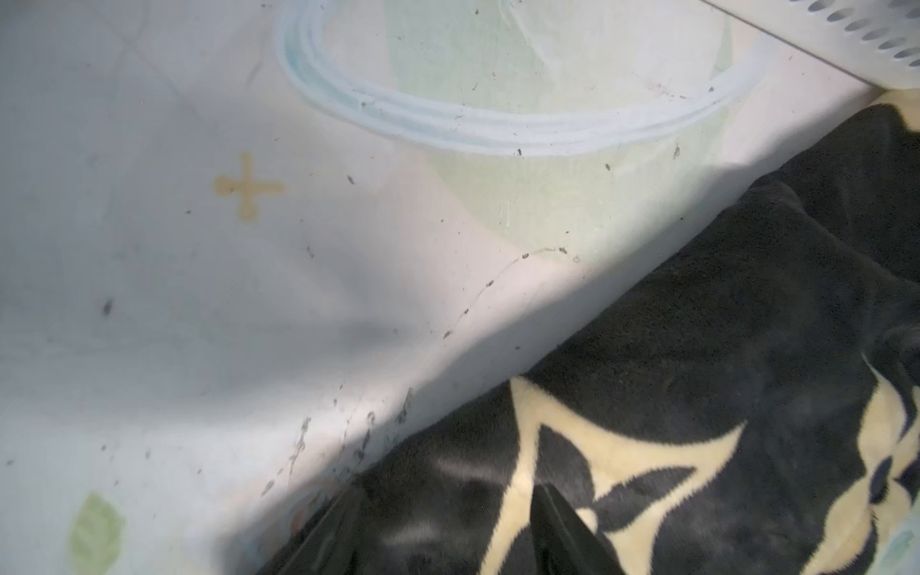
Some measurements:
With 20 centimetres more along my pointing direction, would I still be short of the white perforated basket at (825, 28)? No
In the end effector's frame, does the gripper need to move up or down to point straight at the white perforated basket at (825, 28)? Up
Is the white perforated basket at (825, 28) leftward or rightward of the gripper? Right
